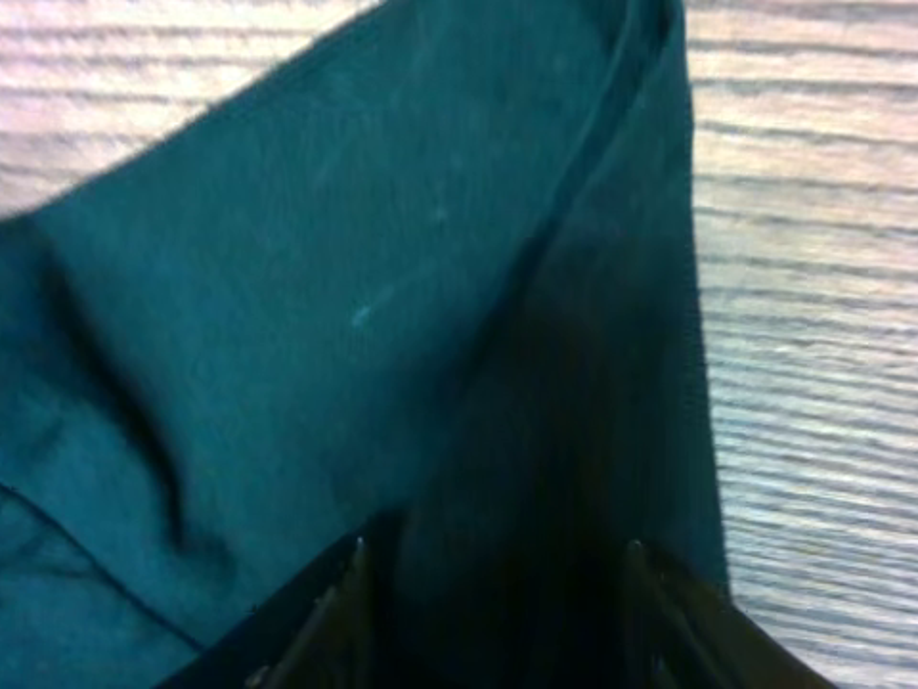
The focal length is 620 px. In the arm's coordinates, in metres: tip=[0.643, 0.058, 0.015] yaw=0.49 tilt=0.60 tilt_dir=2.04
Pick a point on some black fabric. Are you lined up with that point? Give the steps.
Black fabric: at (341, 318)
Spot straight below the gripper: (493, 560)
Gap right in the picture ≈ -0.028 m
Gap up in the picture ≈ 0.042 m
Picture right, in the arm's axes = (cos(yaw), sin(yaw)) = (cos(0.49), sin(0.49)) = (0.882, 0.471)
Picture up, in the arm's axes = (-sin(yaw), cos(yaw)) = (-0.471, 0.882)
Move = gap right × picture right + gap up × picture up = -0.028 × (0.882, 0.471) + 0.042 × (-0.471, 0.882) = (-0.044, 0.024) m
Goal = tip + move = (0.643, 0.058) + (-0.044, 0.024) = (0.599, 0.082) m
Length of the move = √((-0.044)² + 0.024²) = 0.050 m
Lined up (within 0.02 m)? 0.050 ≥ 0.02, so no
